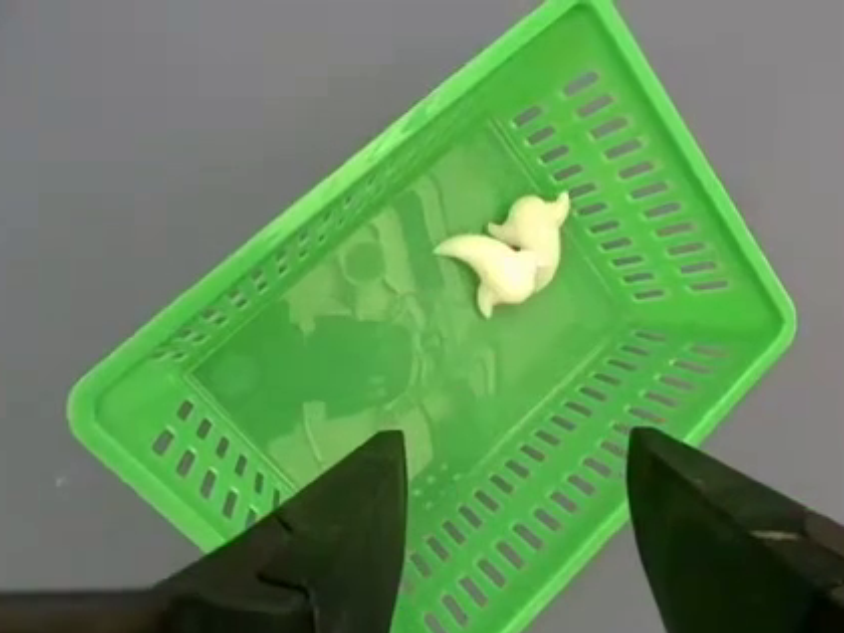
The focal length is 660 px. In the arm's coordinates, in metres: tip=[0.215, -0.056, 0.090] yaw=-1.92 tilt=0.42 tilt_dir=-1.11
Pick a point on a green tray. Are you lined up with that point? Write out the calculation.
Green tray: at (439, 362)
Going straight down, the gripper lands at: (395, 405)
Error right in the image ≈ 0.015 m
Error up in the image ≈ 0.013 m
Image right, in the arm's axes = (cos(yaw), sin(yaw)) = (cos(-1.92), sin(-1.92)) = (-0.342, -0.940)
Image up, in the arm's axes = (-sin(yaw), cos(yaw)) = (0.940, -0.342)
Move = error right × image right + error up × image up = 0.015 × (-0.342, -0.940) + 0.013 × (0.940, -0.342) = (0.007, -0.019) m
Goal = tip + move = (0.215, -0.056) + (0.007, -0.019) = (0.222, -0.075) m
Distance to move = √(0.007² + (-0.019)²) = 0.02025 m
Lined up (within 0.02 m)? 0.02025 ≥ 0.02, so no
